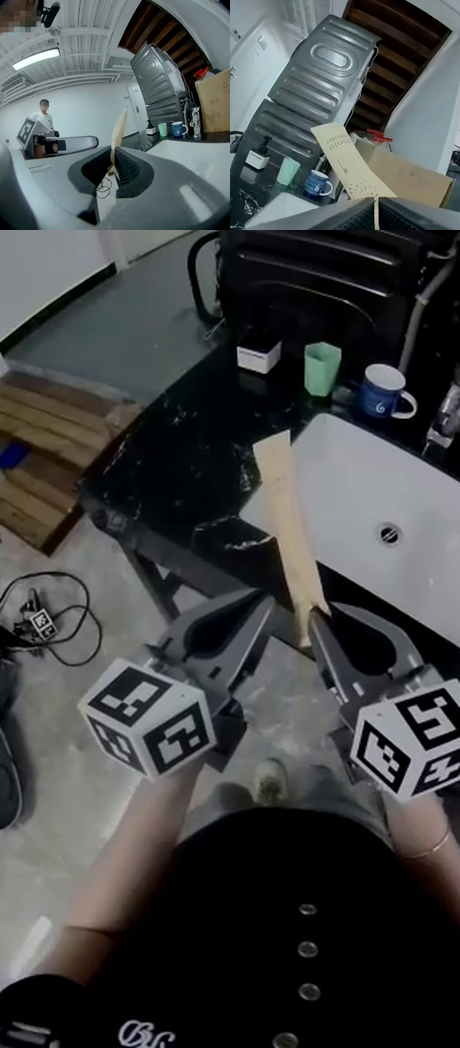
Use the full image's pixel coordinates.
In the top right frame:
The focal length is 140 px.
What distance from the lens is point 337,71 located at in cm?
99.4

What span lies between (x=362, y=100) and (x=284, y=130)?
5.199 ft

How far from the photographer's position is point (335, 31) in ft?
3.483

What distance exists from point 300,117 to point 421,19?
1.713m

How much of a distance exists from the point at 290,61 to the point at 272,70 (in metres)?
2.403

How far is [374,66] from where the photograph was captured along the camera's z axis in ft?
6.450

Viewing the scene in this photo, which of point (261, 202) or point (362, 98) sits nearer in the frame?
point (261, 202)

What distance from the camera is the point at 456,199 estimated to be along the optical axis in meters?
0.888

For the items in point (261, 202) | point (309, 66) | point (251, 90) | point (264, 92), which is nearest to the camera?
point (261, 202)

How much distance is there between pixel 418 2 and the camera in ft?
3.770

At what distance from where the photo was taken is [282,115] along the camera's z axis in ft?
2.971

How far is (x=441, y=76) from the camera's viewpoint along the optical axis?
4.591ft

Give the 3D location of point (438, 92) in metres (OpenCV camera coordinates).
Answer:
(0.973, -0.254, 1.314)

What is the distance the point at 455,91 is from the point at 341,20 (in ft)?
3.774

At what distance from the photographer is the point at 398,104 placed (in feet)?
7.123

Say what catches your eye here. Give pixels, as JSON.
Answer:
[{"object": "package", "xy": [342, 161]}]

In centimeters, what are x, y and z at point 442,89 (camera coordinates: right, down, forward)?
(99.0, -29.0, 126.9)

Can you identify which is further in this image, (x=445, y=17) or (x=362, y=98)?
(x=362, y=98)
